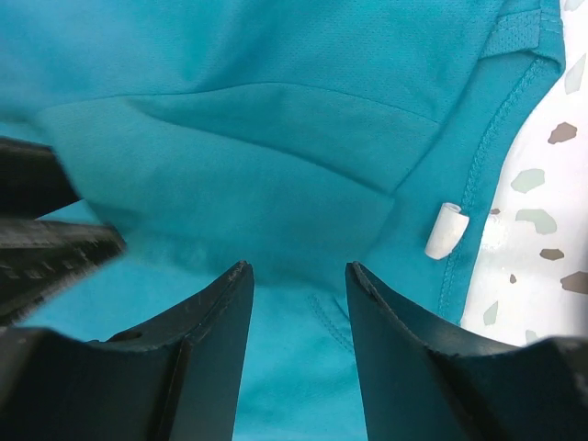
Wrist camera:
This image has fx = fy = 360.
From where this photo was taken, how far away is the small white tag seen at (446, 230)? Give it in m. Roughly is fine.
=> 0.17 m
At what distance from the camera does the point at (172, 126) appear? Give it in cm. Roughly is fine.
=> 19 cm
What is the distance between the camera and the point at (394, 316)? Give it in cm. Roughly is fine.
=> 9 cm
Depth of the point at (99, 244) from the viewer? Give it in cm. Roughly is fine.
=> 11 cm
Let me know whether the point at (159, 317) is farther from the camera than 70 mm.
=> yes
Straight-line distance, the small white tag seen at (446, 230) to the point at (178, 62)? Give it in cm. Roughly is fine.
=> 15 cm
